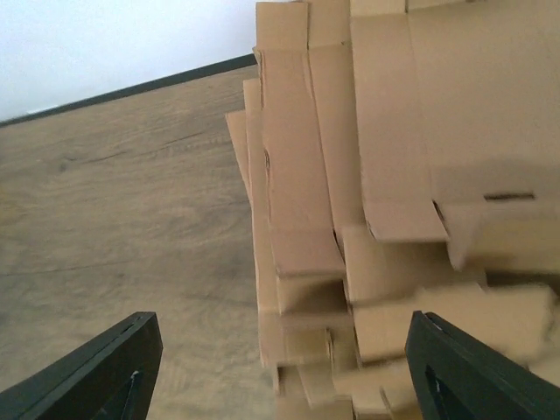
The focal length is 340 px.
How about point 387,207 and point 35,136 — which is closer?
point 387,207

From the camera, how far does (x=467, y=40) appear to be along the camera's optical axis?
0.894ft

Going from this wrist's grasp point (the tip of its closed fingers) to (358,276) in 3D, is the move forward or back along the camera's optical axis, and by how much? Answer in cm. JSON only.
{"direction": "forward", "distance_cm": 12.3}

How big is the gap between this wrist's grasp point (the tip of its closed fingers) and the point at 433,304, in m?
0.095

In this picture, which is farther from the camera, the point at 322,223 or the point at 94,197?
the point at 94,197

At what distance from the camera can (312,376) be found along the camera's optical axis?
0.220 m

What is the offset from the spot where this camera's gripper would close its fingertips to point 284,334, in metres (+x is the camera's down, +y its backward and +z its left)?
(0.050, -0.135, -0.003)

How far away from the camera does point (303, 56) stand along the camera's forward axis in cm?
29.8

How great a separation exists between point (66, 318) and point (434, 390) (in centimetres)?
37.7

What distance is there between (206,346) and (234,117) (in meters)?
0.206

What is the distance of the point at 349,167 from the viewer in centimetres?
25.3

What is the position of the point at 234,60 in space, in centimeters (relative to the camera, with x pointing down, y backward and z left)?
(-18.6, -42.3, 5.4)

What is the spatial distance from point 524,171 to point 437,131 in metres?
0.062

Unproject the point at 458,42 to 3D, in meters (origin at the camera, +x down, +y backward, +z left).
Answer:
(-0.136, -0.275, -0.147)

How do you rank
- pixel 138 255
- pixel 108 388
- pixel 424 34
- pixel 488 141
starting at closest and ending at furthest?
pixel 108 388
pixel 488 141
pixel 424 34
pixel 138 255

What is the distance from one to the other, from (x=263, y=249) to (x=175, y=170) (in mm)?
168

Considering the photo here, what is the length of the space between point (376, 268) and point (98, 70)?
441mm

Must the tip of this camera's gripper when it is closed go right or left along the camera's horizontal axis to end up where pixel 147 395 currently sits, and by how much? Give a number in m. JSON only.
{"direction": "left", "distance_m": 0.034}

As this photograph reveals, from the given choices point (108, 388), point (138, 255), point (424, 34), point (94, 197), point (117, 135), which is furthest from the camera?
point (117, 135)

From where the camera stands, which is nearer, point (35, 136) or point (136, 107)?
point (136, 107)

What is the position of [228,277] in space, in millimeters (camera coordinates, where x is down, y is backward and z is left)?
(61, -307, 44)

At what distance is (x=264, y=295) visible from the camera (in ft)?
0.820

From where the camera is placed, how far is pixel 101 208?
38.9 cm

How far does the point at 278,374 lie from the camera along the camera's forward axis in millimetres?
229

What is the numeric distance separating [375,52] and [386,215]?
0.499 ft

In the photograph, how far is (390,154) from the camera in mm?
250

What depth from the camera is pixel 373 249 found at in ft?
0.721
